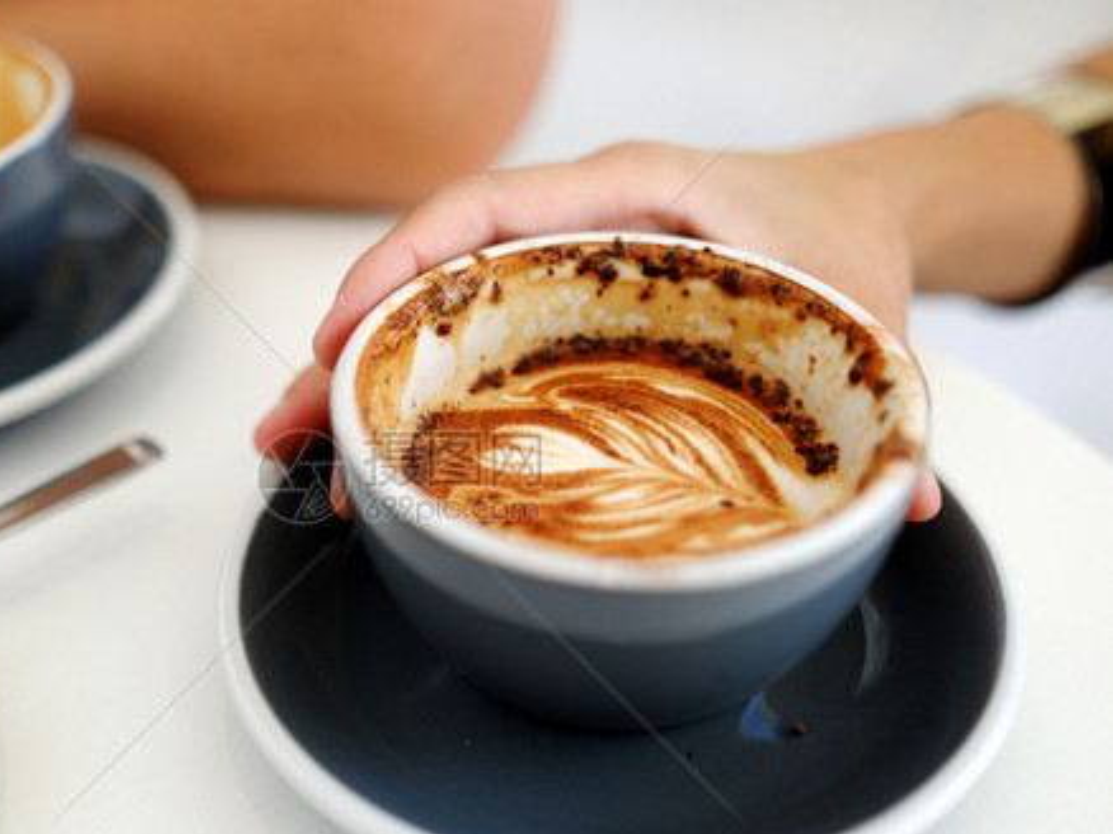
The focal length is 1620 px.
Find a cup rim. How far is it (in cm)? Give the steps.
Location: (626, 568)
Edge pixels: (336, 441), (916, 481)
Apparent size = sqrt((916 - 336)^2 + (481 - 441)^2) = 581 px
Real size: about 9.9 cm
Distance = focal length * real size / apparent size = 1620 * 9.9 / 581 = 27.6 cm
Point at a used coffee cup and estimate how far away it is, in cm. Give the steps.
Location: (626, 469)
Edge pixels: (341, 453), (916, 479)
Apparent size = sqrt((916 - 341)^2 + (479 - 453)^2) = 576 px
Real size: about 11.3 cm
Distance = focal length * real size / apparent size = 1620 * 11.3 / 576 = 31.8 cm
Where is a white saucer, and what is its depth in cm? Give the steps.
Location: (618, 789)
Edge pixels: (245, 720), (992, 751)
Apparent size = sqrt((992 - 245)^2 + (751 - 720)^2) = 748 px
Real size: about 14.0 cm
Distance = focal length * real size / apparent size = 1620 * 14.0 / 748 = 30.3 cm
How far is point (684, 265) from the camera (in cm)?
34.5
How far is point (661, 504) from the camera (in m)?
0.313
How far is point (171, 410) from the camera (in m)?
0.428
